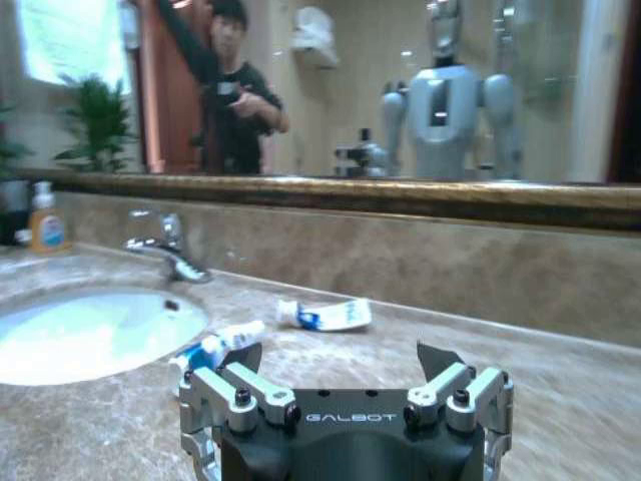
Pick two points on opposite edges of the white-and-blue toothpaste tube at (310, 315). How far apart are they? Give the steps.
Physical span: about 15.4 cm
Endpoints: (277, 316), (371, 314)
Apparent span = sqrt((371 - 277)^2 + (316 - 314)^2) = 94 px
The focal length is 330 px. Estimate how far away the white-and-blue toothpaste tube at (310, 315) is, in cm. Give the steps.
Distance from the camera = focal length * physical span / apparent span = 330 * 15.4 / 94 = 54.1 cm
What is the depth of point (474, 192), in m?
0.53
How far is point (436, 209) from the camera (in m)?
0.57
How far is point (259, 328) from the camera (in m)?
0.47
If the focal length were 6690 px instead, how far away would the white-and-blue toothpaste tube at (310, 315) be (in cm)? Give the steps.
Distance from the camera = focal length * physical span / apparent span = 6690 * 15.4 / 94 = 1096.0 cm
